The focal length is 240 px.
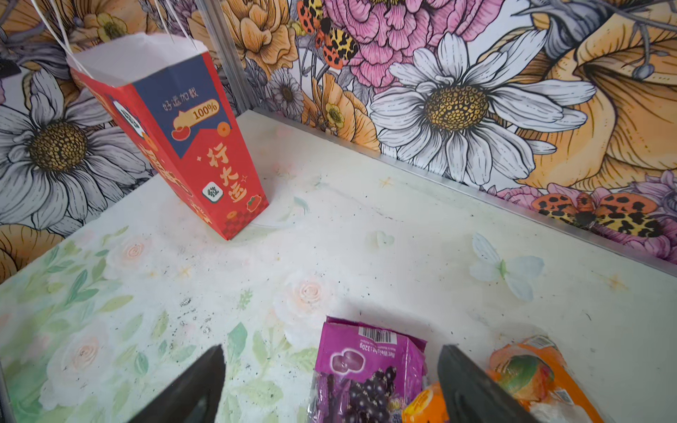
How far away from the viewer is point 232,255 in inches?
17.67

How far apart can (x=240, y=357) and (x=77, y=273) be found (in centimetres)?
40.2

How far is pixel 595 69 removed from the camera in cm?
28.7

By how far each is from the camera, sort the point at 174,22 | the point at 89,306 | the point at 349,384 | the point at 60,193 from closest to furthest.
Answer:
the point at 349,384, the point at 89,306, the point at 60,193, the point at 174,22

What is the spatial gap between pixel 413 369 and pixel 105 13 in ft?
2.658

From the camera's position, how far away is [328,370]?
260 mm

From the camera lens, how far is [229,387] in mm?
327

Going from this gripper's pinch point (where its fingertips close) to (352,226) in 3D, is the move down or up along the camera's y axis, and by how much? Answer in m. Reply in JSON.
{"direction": "up", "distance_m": 0.045}

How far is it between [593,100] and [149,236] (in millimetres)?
768

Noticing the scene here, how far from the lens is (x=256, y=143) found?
64.3 cm

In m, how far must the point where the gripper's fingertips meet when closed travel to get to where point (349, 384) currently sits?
0.201

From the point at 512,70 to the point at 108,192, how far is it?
2.875 feet

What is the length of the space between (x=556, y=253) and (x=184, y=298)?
621 mm

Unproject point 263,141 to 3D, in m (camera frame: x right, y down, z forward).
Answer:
(-0.187, -0.209, 0.646)

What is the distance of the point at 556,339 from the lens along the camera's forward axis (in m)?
0.313

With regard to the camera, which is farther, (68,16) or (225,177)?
(68,16)

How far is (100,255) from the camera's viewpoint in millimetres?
488

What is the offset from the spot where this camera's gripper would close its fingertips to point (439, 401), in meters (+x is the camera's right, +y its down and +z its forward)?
(0.100, 0.101, 0.122)

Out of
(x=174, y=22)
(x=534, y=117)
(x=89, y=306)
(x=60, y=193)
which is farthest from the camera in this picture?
(x=174, y=22)

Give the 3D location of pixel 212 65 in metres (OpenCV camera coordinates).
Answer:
(-0.152, -0.190, 0.302)

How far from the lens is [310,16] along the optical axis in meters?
0.470

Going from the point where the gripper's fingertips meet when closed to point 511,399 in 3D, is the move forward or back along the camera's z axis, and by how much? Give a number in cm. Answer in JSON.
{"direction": "back", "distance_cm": 3.0}

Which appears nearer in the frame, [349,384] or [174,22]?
[349,384]

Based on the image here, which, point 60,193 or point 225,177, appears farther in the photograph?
point 60,193

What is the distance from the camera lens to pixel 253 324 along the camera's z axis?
370 millimetres

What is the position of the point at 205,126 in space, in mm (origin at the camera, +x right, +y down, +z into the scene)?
(-178, -129, 333)

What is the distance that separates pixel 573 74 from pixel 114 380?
29.29 inches
